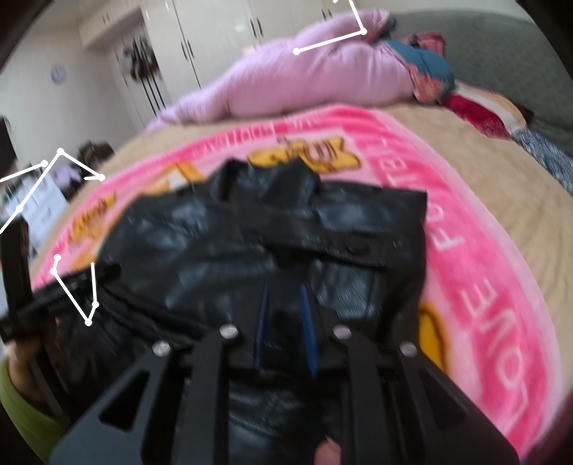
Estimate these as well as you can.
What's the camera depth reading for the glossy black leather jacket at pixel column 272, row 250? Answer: Approximately 18.8cm.
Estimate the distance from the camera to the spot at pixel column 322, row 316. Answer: Approximately 8.8cm.
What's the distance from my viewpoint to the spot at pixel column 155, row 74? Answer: Approximately 206.8cm.
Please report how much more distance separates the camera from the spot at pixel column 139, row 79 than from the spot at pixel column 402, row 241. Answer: Approximately 187.6cm.
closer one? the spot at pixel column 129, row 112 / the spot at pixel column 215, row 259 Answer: The spot at pixel column 215, row 259.
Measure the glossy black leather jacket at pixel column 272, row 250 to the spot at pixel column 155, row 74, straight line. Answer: Approximately 346.2cm.
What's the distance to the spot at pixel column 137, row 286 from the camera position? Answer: Approximately 20.0cm.
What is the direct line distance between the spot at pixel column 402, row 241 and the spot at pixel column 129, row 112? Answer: Approximately 389.6cm.
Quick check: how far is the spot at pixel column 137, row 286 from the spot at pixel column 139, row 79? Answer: Approximately 354.9cm.
